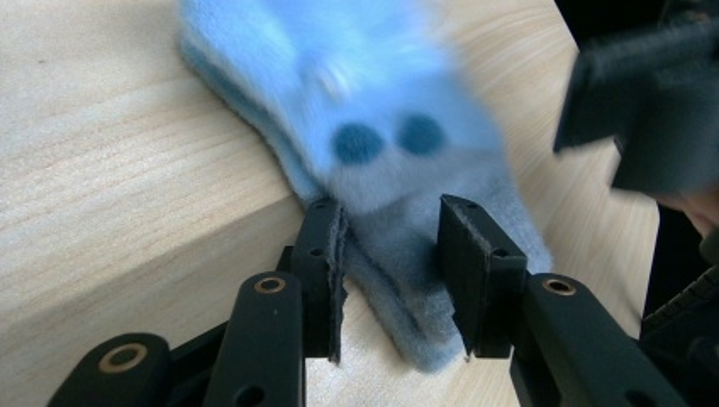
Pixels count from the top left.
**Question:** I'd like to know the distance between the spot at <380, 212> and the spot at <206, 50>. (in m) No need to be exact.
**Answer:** My estimate is 0.06 m.

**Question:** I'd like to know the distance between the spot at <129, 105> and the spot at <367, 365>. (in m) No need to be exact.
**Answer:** My estimate is 0.10 m.

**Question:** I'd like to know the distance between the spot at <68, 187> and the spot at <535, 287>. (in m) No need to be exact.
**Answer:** My estimate is 0.10 m.

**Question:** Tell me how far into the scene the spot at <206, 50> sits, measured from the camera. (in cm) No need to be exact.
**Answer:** The spot at <206, 50> sits about 9 cm away.

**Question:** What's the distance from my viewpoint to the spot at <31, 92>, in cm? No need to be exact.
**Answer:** I'd say 8 cm.

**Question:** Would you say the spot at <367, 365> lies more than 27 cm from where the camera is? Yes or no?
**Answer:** no

